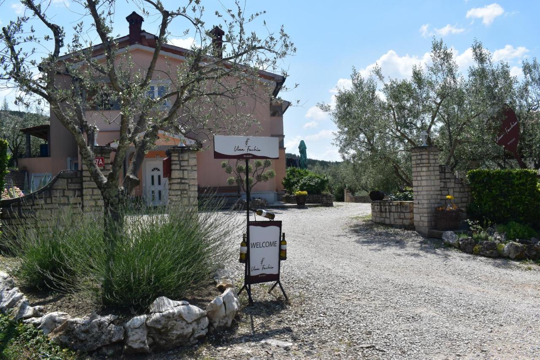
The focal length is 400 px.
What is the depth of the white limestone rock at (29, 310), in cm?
445.7
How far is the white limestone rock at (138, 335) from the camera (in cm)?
397.7
